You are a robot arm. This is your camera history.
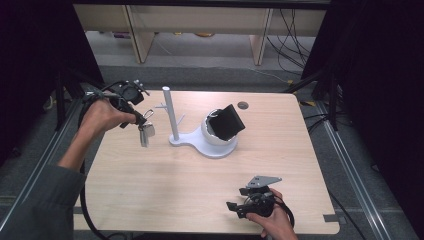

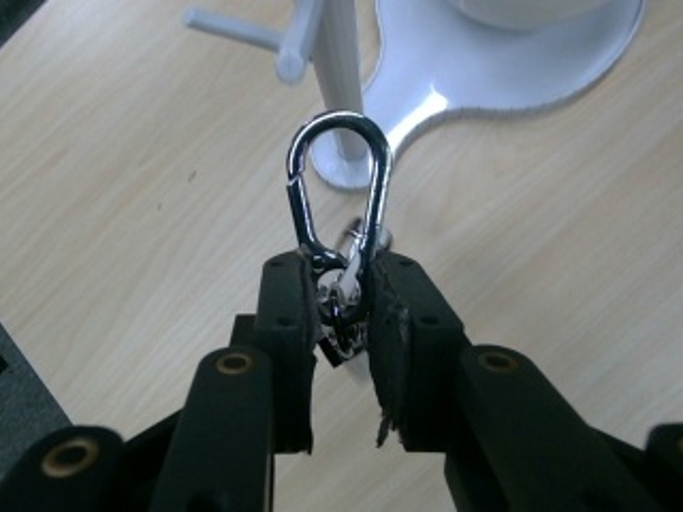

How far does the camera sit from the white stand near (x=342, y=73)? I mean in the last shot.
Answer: 0.198m.
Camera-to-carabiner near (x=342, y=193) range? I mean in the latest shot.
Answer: 0.328m.
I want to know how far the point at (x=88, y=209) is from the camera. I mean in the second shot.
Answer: 0.347m.
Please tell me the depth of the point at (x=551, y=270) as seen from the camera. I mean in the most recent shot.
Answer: 0.310m.
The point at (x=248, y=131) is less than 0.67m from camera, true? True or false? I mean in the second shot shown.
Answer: True.
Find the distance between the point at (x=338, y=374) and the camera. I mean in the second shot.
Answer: 0.315m.
